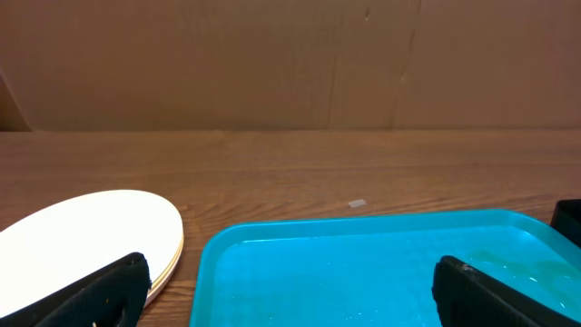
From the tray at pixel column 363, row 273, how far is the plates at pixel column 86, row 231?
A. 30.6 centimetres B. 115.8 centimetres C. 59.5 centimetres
A. 30.6 centimetres
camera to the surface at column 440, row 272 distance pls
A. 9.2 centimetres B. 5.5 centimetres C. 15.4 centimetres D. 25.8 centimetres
A. 9.2 centimetres
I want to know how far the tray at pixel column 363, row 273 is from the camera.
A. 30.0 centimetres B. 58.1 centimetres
A. 30.0 centimetres
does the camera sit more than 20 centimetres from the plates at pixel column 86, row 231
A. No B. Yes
B. Yes
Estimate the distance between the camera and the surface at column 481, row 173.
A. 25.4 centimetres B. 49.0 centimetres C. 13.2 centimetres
B. 49.0 centimetres
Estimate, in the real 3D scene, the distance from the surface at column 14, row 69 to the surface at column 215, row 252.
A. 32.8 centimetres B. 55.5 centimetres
B. 55.5 centimetres
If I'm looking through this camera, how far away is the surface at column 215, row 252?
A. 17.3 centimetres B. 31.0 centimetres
B. 31.0 centimetres
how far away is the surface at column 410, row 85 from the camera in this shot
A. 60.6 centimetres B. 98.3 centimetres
A. 60.6 centimetres
